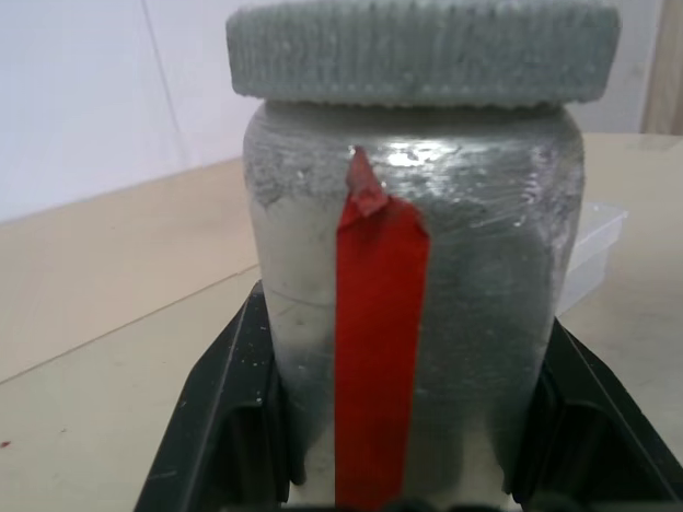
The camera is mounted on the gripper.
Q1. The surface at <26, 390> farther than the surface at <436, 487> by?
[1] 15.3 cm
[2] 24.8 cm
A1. [1] 15.3 cm

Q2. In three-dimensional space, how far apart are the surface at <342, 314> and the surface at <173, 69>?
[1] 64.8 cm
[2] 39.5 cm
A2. [1] 64.8 cm

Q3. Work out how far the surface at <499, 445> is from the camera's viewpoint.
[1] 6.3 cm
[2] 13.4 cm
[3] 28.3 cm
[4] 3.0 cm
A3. [1] 6.3 cm

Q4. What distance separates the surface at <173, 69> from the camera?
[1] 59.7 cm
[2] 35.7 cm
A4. [1] 59.7 cm

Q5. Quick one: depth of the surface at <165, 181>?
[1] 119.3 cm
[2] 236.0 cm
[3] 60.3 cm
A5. [3] 60.3 cm

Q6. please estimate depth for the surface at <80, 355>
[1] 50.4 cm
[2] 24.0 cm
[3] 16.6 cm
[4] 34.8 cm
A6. [2] 24.0 cm

